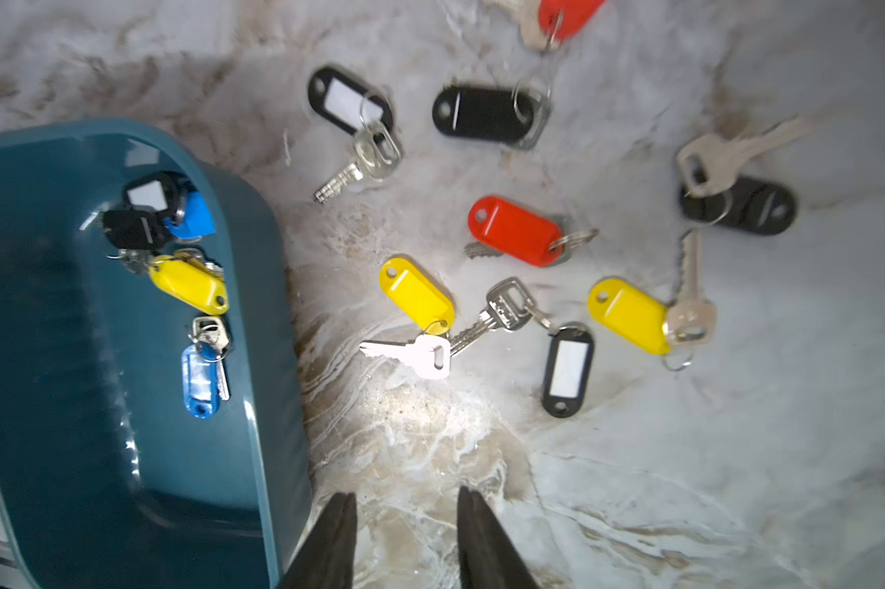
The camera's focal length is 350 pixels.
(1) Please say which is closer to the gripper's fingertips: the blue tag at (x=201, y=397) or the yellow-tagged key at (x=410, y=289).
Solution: the yellow-tagged key
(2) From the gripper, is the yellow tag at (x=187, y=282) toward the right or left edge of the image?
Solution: left
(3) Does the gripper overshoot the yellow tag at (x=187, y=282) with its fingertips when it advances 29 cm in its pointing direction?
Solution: yep
